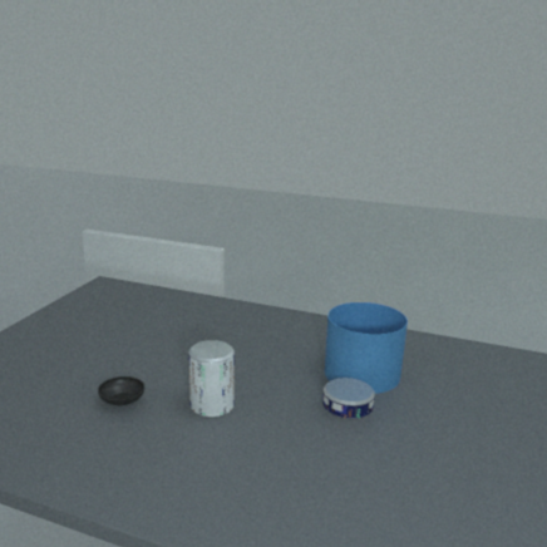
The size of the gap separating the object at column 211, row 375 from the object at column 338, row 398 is 151 millimetres.
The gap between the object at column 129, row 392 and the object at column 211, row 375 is 81 millimetres.
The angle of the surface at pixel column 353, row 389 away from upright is 90 deg.
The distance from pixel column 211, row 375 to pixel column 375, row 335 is 290 millimetres.
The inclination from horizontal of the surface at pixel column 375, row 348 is 90 deg.
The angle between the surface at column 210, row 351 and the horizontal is 0 deg.
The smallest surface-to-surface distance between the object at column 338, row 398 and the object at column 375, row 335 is 10 millimetres.
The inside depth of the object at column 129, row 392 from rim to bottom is 21 millimetres.
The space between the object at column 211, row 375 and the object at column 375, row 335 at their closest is 192 millimetres.
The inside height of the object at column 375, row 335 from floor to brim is 109 millimetres.
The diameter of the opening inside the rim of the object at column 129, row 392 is 76 millimetres.
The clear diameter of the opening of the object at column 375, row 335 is 138 millimetres.
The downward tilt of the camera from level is 21 deg.
